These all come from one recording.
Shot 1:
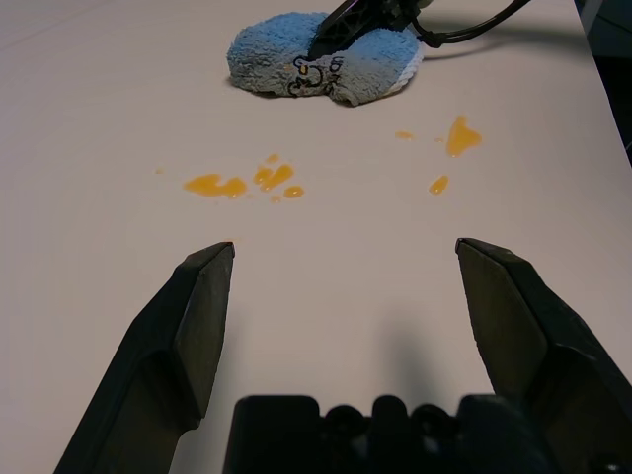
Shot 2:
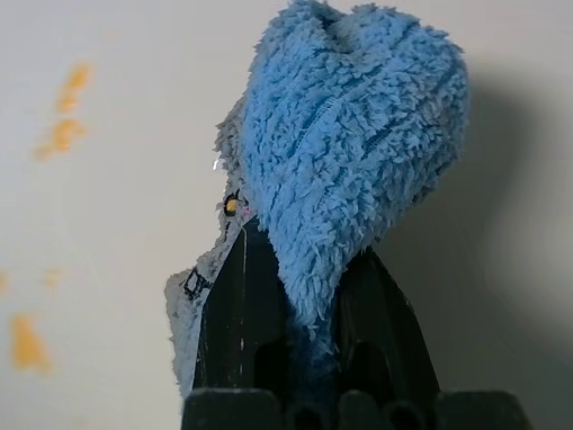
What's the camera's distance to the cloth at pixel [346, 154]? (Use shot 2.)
89mm, roughly.

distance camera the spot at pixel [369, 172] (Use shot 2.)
That's 89mm.

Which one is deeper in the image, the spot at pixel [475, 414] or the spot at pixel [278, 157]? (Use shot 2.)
The farther one is the spot at pixel [278, 157].

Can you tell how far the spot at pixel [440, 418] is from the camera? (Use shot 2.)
65mm, roughly.

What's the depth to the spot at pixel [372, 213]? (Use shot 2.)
I'd estimate 90mm.

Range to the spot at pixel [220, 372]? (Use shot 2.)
It's roughly 74mm from the lens.

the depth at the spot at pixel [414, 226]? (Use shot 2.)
The depth is 153mm.

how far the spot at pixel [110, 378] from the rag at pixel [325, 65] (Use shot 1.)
My estimate is 297mm.

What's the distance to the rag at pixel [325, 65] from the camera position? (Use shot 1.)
311mm or so.

